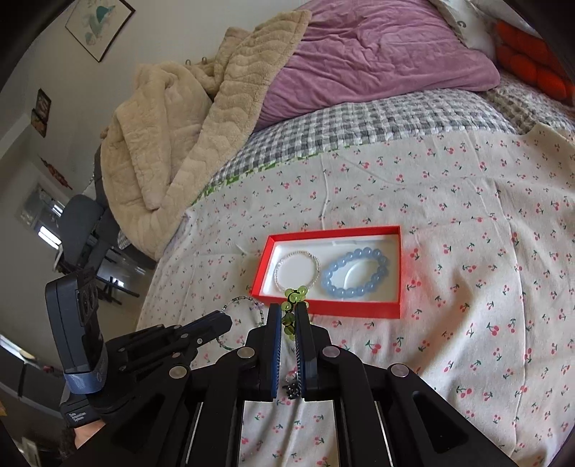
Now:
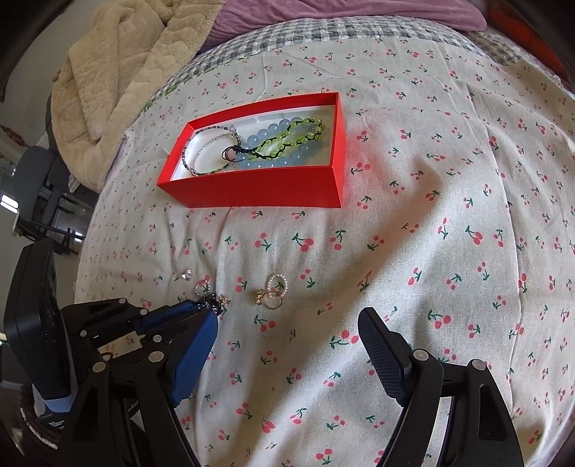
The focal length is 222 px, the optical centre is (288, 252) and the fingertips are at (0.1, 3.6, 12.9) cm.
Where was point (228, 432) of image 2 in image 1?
out of view
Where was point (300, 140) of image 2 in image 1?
[372, 271]
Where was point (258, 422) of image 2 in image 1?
out of view
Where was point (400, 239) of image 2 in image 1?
[440, 345]
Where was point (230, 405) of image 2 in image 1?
[312, 459]
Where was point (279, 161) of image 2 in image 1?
[357, 289]
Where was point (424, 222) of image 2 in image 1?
[457, 330]
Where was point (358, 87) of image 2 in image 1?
[409, 202]
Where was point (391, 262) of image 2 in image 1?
[434, 361]
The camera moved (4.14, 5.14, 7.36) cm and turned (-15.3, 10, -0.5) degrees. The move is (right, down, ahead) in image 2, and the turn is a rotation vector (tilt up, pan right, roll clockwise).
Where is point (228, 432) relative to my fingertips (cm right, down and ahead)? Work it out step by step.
Same point in image 1: out of view, so can't triangulate
Depth ≈ 14.7 cm
Right of the camera ≈ -5.4 cm
Down from the camera ≈ 16.3 cm
Offset = (right, down, depth) − fingertips = (-5.4, 16.3, 14.7) − (0.1, 3.6, 12.9) = (-5.5, 12.7, 1.8) cm
Between the fingers? no
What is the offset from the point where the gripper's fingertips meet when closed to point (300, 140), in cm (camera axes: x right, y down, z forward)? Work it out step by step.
Same point in image 1: (372, 271)
Lens distortion: too large to triangulate
Depth ≈ 16.6 cm
Right of the camera ≈ 1.0 cm
Down from the camera ≈ -9.3 cm
Offset = (right, down, depth) − fingertips = (1.0, -9.3, 16.6) − (0.1, 3.6, 12.9) = (0.9, -12.9, 3.7) cm
Between the fingers? no
